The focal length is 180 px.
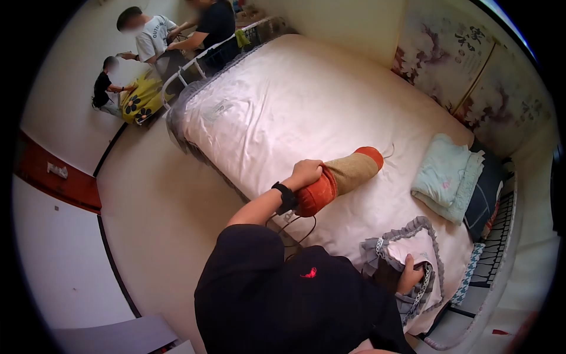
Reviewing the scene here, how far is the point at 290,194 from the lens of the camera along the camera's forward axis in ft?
1.747

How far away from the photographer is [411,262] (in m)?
0.340

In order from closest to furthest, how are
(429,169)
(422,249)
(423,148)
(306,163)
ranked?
(306,163)
(422,249)
(429,169)
(423,148)

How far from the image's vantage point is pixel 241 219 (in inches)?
15.88

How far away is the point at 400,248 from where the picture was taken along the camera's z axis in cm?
40.1

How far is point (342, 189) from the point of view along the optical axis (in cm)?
58.9

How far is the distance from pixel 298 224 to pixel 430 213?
689 millimetres

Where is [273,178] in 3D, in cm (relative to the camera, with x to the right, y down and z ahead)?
(-7.4, -5.4, 88.6)

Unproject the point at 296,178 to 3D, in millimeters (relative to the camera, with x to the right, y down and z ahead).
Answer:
(21, -32, 500)

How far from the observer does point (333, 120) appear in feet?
3.260

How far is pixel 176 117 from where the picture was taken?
1058 mm

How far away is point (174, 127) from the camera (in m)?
1.100

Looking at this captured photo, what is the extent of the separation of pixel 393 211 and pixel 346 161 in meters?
0.398

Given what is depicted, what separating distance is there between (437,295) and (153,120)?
3461 mm

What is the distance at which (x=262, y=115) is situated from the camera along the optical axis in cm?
100.7

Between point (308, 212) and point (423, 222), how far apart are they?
2.075 feet

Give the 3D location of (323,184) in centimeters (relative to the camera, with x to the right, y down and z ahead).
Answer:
(10.3, -1.7, 53.1)

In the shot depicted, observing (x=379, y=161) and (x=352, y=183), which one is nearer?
(x=352, y=183)

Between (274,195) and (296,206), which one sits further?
(296,206)

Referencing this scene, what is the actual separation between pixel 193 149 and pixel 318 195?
3.843 ft

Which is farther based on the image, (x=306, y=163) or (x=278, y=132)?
(x=278, y=132)

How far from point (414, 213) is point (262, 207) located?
762 mm

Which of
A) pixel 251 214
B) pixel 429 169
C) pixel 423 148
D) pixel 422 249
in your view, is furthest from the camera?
pixel 423 148
